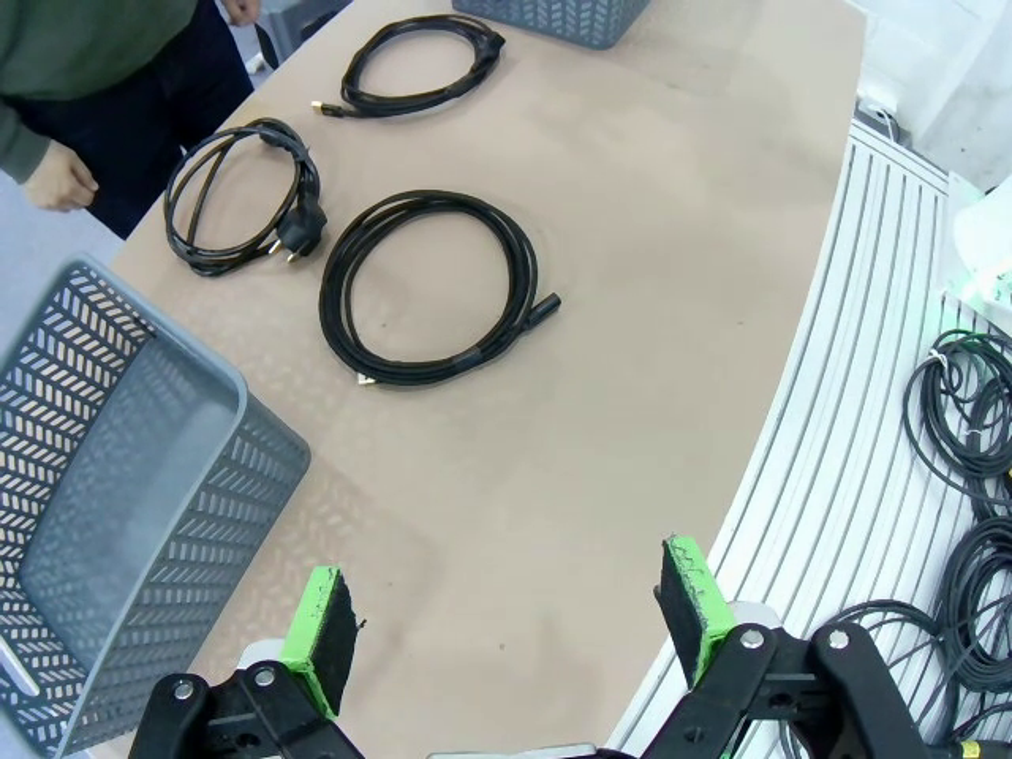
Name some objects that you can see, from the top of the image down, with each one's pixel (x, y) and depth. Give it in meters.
1. black power cord: [487, 43], 0.506 m
2. black power cord: [298, 225], 0.419 m
3. black power cord: [521, 315], 0.418 m
4. coiled black cable: [965, 385], 0.578 m
5. gray plastic basket: [141, 475], 0.396 m
6. coiled black cable: [976, 642], 0.463 m

